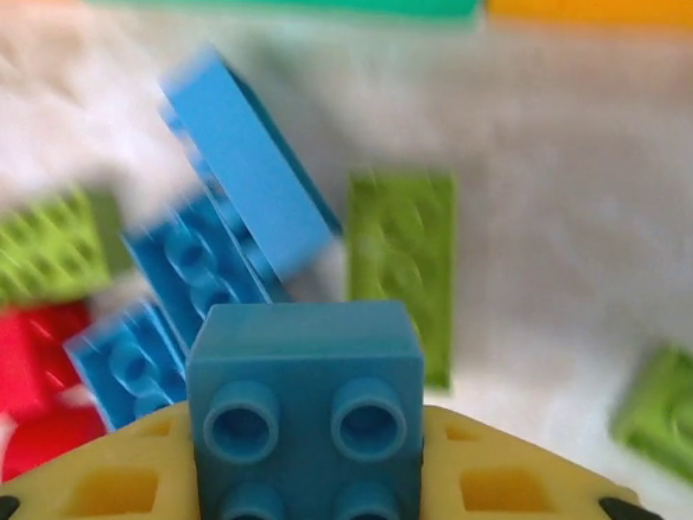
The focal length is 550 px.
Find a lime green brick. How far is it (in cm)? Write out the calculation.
Position in the image: (55, 248)
Edges: (15, 211), (37, 301)
Size in the image = sqrt((37 - 15)^2 + (301 - 211)^2) = 93 px
True size ≈ 3.1 cm
Depth = focal length * true size / size in the image = 550 * 3.1 / 93 = 18.3 cm
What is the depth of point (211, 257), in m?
0.164
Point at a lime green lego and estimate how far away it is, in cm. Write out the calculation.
Position in the image: (402, 213)
Edges: (349, 280), (453, 280)
Size in the image = 453 - 349 = 104 px
True size ≈ 3.1 cm
Depth = focal length * true size / size in the image = 550 * 3.1 / 104 = 16.4 cm
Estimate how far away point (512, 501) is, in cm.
6.3
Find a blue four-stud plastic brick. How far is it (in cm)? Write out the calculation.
Position in the image: (216, 112)
Edges: (185, 74), (308, 263)
Size in the image = sqrt((308 - 185)^2 + (263 - 74)^2) = 225 px
True size ≈ 6.4 cm
Depth = focal length * true size / size in the image = 550 * 6.4 / 225 = 15.6 cm
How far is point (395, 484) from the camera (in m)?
0.071
